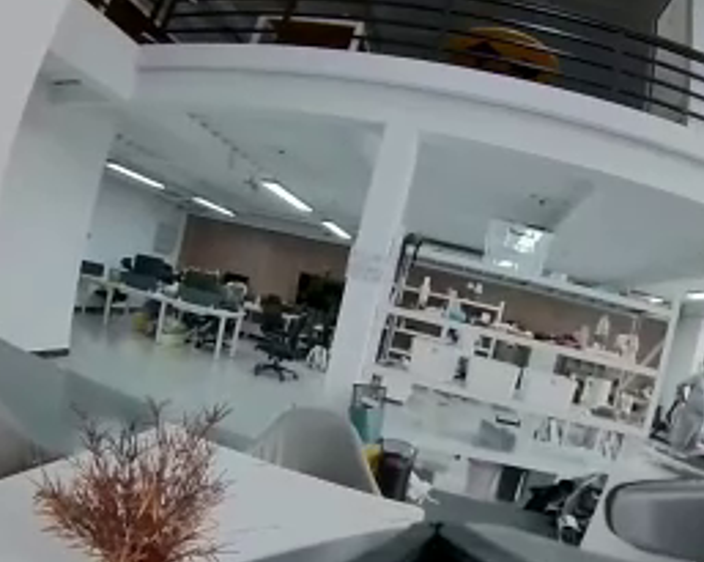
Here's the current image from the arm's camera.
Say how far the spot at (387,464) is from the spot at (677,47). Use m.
~3.78 meters.
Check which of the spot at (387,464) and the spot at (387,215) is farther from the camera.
The spot at (387,215).
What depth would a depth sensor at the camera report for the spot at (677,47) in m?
~2.44 meters.
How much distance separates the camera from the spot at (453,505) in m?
~2.43 meters.
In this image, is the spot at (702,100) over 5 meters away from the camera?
No.
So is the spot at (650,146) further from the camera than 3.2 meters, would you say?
No.
